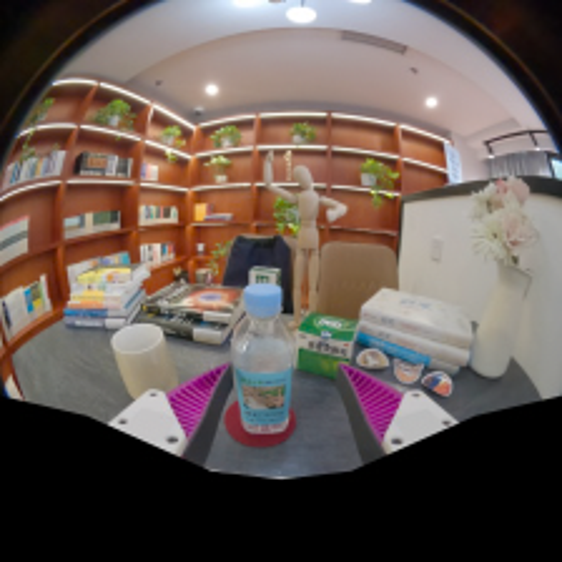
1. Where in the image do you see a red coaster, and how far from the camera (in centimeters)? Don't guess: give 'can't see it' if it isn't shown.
column 262, row 440, 20.0 centimeters
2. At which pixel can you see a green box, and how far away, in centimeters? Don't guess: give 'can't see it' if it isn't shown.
column 327, row 339, 30.7 centimeters
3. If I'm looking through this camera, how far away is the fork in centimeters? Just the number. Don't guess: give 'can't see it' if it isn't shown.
can't see it
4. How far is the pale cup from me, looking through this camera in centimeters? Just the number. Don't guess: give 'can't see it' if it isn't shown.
20.9
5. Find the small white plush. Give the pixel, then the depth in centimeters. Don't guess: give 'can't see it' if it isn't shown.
can't see it
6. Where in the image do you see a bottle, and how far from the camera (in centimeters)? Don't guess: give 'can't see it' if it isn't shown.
column 264, row 367, 15.0 centimeters
